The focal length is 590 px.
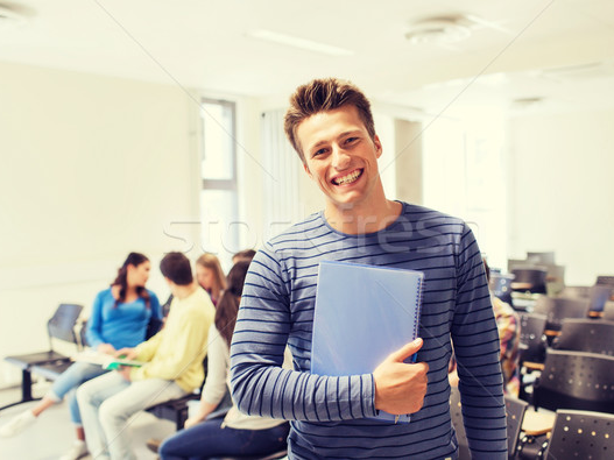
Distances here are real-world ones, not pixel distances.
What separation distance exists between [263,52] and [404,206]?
478 cm

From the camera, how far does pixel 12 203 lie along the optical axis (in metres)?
5.71

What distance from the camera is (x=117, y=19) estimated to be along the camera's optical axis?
4.43 m

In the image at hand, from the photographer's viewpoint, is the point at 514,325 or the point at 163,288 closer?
the point at 514,325

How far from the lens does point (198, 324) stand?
11.0 ft

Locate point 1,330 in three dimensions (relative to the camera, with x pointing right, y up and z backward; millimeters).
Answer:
(-2875, -944, -5651)

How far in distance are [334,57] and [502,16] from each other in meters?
1.74

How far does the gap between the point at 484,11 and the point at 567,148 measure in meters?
6.62

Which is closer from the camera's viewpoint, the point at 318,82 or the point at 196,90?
the point at 318,82

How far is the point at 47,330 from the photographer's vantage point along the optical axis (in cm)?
579

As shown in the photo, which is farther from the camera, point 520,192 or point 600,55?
point 520,192

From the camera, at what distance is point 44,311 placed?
5.94 m

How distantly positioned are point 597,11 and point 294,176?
4.08 m

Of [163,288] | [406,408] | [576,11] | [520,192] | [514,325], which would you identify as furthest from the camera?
[520,192]

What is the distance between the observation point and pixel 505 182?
11015 millimetres

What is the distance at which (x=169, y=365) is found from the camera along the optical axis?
341 cm

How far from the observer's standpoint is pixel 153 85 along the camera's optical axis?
681 cm

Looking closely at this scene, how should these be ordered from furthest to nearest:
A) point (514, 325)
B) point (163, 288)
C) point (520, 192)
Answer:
point (520, 192)
point (163, 288)
point (514, 325)

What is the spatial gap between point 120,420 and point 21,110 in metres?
3.66

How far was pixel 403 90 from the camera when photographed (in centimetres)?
649

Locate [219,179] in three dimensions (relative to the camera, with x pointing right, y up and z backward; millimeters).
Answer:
(-1132, 650, -7700)

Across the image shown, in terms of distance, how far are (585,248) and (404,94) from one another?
190 inches

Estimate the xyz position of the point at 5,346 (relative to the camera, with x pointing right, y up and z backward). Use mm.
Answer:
(-2856, -1103, -5678)
